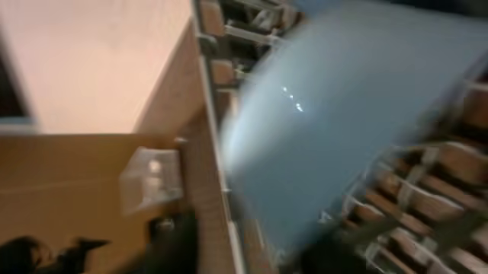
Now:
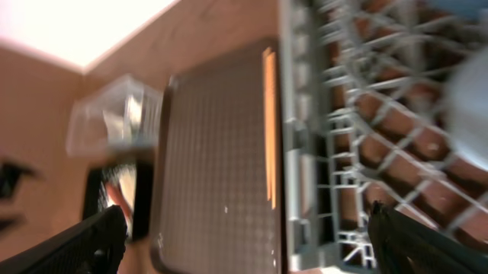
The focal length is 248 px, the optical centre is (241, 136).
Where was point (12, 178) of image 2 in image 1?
[82, 256]
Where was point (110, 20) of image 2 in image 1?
[129, 93]
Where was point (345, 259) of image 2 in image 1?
out of view
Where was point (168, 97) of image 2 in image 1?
[180, 151]
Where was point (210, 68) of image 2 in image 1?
[200, 119]
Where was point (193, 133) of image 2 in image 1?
[203, 183]
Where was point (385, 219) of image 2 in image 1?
on the gripper
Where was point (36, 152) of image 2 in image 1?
[114, 213]
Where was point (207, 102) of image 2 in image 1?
[205, 152]
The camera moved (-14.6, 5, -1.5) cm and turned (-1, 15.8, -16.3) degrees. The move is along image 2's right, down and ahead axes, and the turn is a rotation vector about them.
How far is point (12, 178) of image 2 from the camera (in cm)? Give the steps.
Same point in image 1: (82, 256)
Lens distortion: small
Corrected for the turn = (82, 256) rotated by (1, -15.8, 16.3) degrees = (-75, 210)
Disparity in x = -75 - 12 = -87 px
Pixels from centre = -75 - 241 = -316 px
Depth = (focal length * move right - pixels from centre * move ahead) / disparity = (248 * (-14.6) - (-316) * (-1.5)) / (-87) = (-3620.8 - 474) / (-87) = -4094.8 / (-87) = 47.1 cm
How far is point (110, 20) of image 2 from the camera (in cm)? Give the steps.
Same point in image 1: (129, 93)
Lens distortion: small
Corrected for the turn = (129, 93) rotated by (1, -15.8, 16.3) degrees = (55, 34)
Disparity in x = 55 - 110 = -55 px
Pixels from centre = 55 - 241 = -186 px
Depth = (focal length * move right - pixels from centre * move ahead) / disparity = (248 * (-14.6) - (-186) * (-1.5)) / (-55) = (-3620.8 - 279) / (-55) = -3899.8 / (-55) = 70.9 cm
